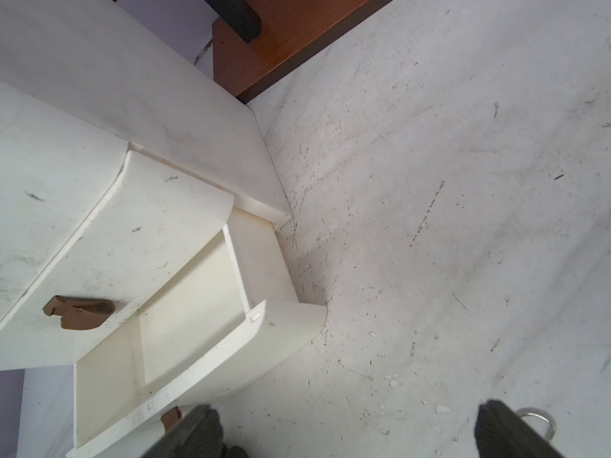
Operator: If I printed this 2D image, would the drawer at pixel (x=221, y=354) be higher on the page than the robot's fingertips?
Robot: Yes.
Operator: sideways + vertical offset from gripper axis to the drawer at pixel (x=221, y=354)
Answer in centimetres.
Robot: Left 8.8 cm, down 7.4 cm.
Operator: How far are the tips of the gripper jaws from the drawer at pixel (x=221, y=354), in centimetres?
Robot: 15.1 cm.
